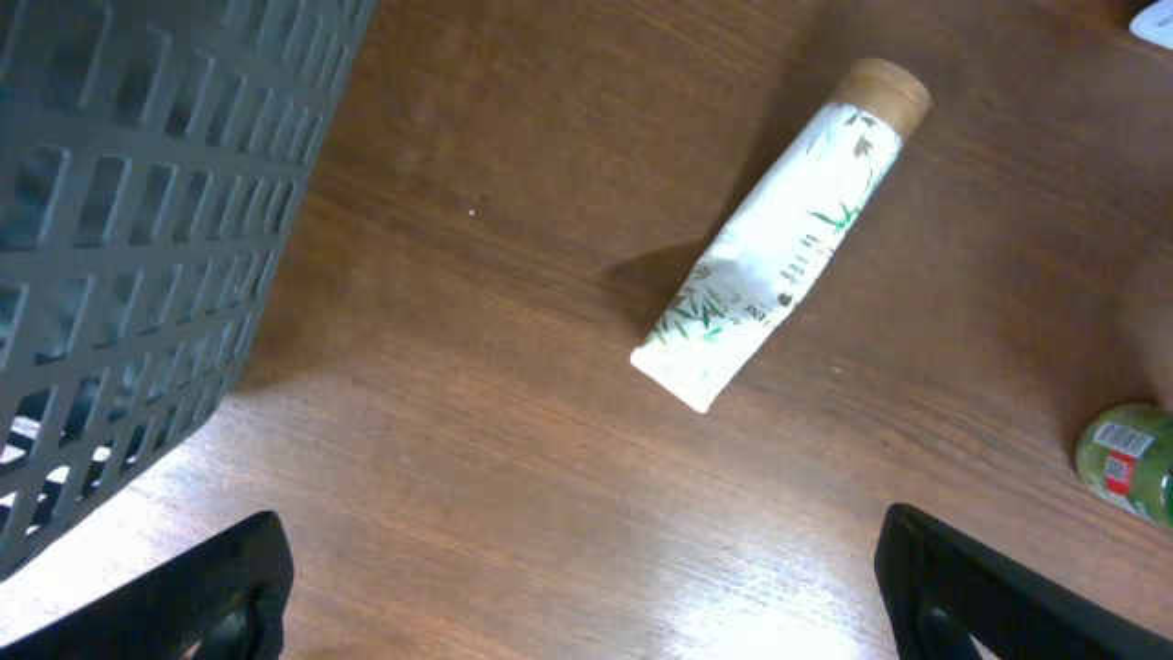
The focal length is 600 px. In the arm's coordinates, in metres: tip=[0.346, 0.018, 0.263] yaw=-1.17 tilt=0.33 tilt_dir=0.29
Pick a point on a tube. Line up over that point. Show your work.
Tube: pixel (759, 266)
Where the gripper would land: (570, 330)
Error right in the image ~ 0.106 m
Error up in the image ~ 0.040 m
Image right, in the arm's axes = (cos(yaw), sin(yaw)) = (cos(-1.17), sin(-1.17)) = (0.390, -0.921)
Image up, in the arm's axes = (-sin(yaw), cos(yaw)) = (0.921, 0.390)
Move = error right * image right + error up * image up = 0.106 * (0.390, -0.921) + 0.040 * (0.921, 0.390) = (0.078, -0.082) m
Goal = tip + move = (0.346, 0.018) + (0.078, -0.082) = (0.424, -0.064) m
Length of the move = sqrt(0.078**2 + (-0.082)**2) = 0.113 m
Already lined up (within 0.02 m)? 0.113 >= 0.02, so no
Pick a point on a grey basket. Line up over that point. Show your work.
Grey basket: pixel (169, 94)
Where the gripper would land: (570, 330)
Error right in the image ~ -0.123 m
Error up in the image ~ 0.094 m
Image right, in the arm's axes = (cos(yaw), sin(yaw)) = (cos(-1.17), sin(-1.17)) = (0.390, -0.921)
Image up, in the arm's axes = (-sin(yaw), cos(yaw)) = (0.921, 0.390)
Move = error right * image right + error up * image up = -0.123 * (0.390, -0.921) + 0.094 * (0.921, 0.390) = (0.039, 0.150) m
Goal = tip + move = (0.346, 0.018) + (0.039, 0.150) = (0.385, 0.168) m
Length of the move = sqrt(0.039**2 + 0.150**2) = 0.155 m
Already lined up (within 0.02 m)? 0.155 >= 0.02, so no
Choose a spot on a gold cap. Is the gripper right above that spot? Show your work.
Gold cap: pixel (882, 88)
Where the gripper would land: (570, 330)
Error right in the image ~ 0.159 m
Error up in the image ~ 0.132 m
Image right, in the arm's axes = (cos(yaw), sin(yaw)) = (cos(-1.17), sin(-1.17)) = (0.390, -0.921)
Image up, in the arm's axes = (-sin(yaw), cos(yaw)) = (0.921, 0.390)
Move = error right * image right + error up * image up = 0.159 * (0.390, -0.921) + 0.132 * (0.921, 0.390) = (0.184, -0.095) m
Goal = tip + move = (0.346, 0.018) + (0.184, -0.095) = (0.530, -0.077) m
Length of the move = sqrt(0.184**2 + (-0.095)**2) = 0.207 m
Lined up (within 0.02 m)? 0.207 >= 0.02, so no
